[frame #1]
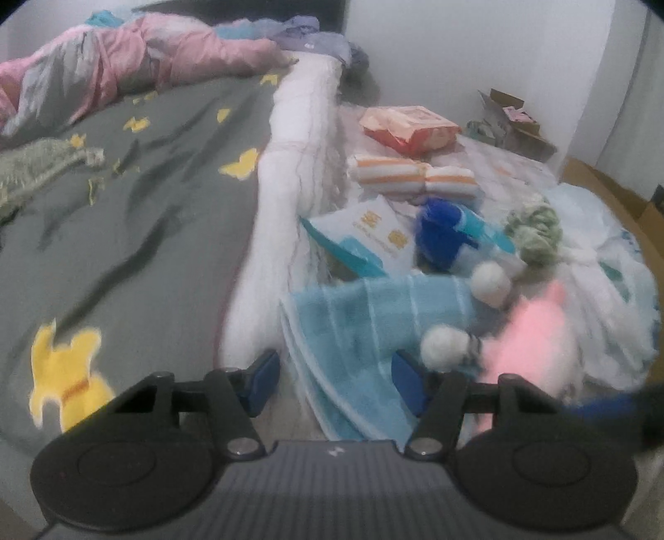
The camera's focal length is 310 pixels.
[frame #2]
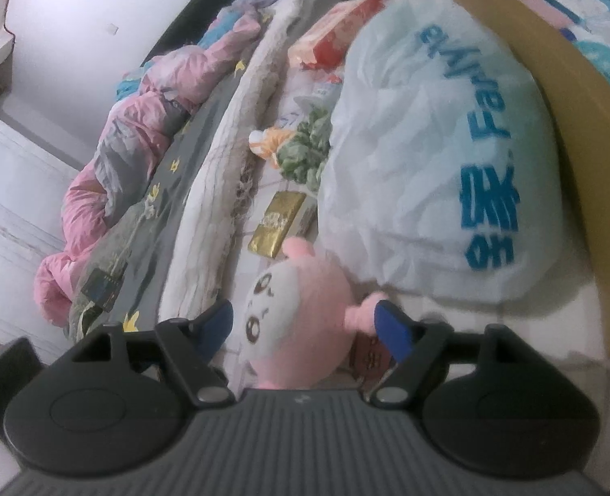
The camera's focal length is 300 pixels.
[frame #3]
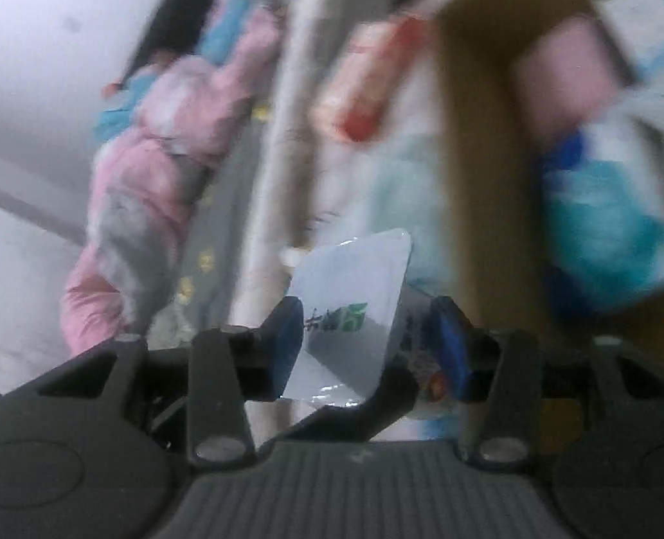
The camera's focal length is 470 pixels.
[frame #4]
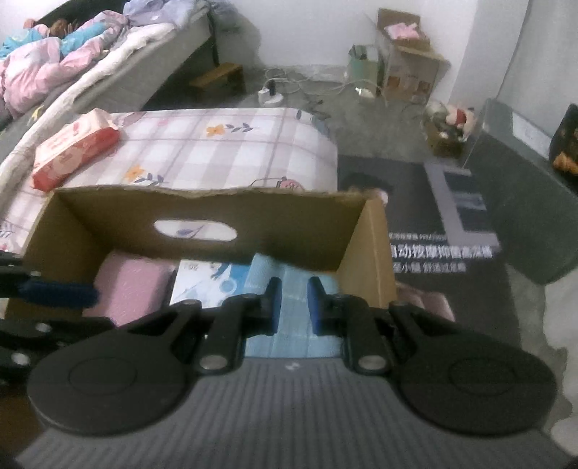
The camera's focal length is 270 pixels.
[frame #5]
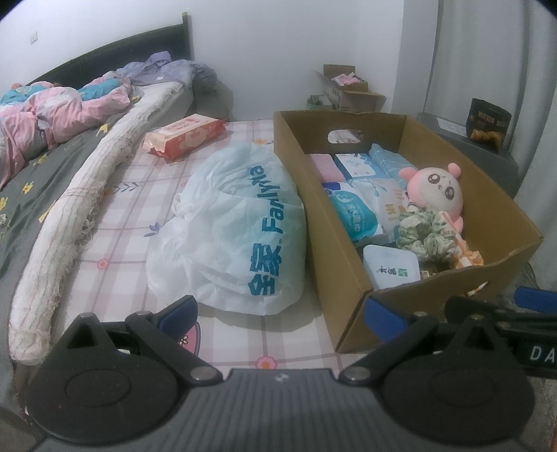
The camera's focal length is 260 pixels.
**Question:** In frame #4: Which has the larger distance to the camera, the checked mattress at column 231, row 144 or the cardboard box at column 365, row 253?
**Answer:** checked mattress

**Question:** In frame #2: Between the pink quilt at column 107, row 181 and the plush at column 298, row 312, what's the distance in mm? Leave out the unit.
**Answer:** 1050

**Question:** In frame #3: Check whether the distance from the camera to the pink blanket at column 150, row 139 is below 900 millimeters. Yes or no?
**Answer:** No.

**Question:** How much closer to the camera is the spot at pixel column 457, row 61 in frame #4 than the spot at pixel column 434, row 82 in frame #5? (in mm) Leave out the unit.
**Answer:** 354

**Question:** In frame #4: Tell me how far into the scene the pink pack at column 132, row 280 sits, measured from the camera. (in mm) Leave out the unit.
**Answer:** 228

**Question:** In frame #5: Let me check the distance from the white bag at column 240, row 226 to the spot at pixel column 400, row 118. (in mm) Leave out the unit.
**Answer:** 442

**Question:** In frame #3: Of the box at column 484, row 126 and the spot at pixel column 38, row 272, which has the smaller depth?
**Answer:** box at column 484, row 126

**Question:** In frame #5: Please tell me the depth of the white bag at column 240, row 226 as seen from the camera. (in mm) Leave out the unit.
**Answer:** 253

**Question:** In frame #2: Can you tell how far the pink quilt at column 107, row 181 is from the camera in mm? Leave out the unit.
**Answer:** 904

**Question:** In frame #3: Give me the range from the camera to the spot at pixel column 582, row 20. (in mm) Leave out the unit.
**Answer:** 323

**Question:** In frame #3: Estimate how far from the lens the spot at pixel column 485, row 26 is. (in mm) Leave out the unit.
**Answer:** 358

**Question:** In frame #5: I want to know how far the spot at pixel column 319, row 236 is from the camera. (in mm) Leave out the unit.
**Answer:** 260

